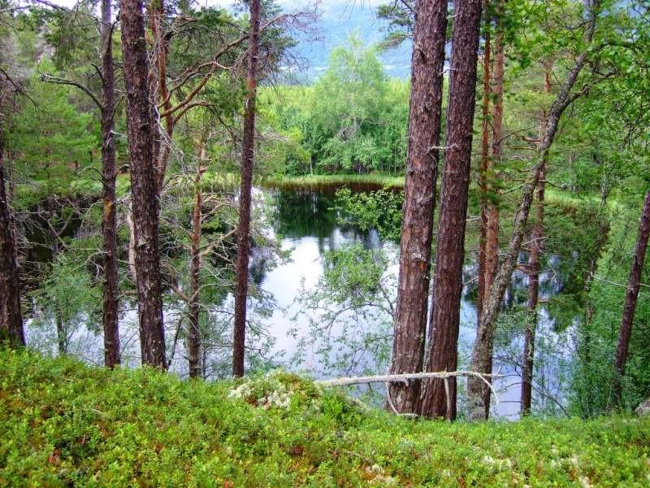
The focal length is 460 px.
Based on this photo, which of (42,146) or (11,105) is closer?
(11,105)

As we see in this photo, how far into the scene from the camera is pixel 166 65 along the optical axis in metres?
8.74

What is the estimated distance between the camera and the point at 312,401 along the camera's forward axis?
12.8 ft

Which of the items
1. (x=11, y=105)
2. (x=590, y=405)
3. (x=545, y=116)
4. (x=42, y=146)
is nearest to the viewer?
(x=11, y=105)

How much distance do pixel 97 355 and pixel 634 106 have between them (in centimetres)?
1398

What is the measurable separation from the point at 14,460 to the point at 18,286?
3.82m

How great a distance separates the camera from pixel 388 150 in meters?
43.0

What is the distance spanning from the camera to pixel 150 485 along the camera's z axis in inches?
94.8

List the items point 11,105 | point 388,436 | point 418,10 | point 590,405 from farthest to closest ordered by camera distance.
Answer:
point 590,405, point 11,105, point 418,10, point 388,436

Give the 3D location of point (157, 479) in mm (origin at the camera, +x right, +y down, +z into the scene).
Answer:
(-895, 1254, 2441)

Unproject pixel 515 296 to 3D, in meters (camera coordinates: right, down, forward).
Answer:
(7.46, 2.05, 17.92)

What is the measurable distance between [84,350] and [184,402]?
12.0 meters

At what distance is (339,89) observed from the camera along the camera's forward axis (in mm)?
47250

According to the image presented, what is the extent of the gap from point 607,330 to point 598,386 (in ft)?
5.25

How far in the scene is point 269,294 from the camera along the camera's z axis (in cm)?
1617

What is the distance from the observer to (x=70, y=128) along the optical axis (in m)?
18.9

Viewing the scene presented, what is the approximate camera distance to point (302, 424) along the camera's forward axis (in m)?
3.47

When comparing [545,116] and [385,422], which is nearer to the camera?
[385,422]

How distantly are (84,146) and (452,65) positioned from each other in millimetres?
18752

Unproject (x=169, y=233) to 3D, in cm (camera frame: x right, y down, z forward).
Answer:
(-420, -30, 1234)

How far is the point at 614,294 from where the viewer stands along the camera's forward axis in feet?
32.9

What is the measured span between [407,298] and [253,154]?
15.5 feet

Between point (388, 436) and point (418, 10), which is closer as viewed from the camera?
point (388, 436)
